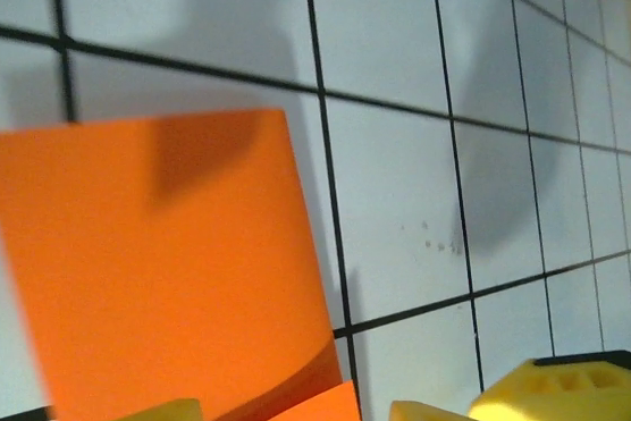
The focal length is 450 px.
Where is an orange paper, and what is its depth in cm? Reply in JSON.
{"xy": [157, 236], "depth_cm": 13.5}
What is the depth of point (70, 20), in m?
0.126
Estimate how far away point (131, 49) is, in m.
0.137
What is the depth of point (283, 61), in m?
0.175
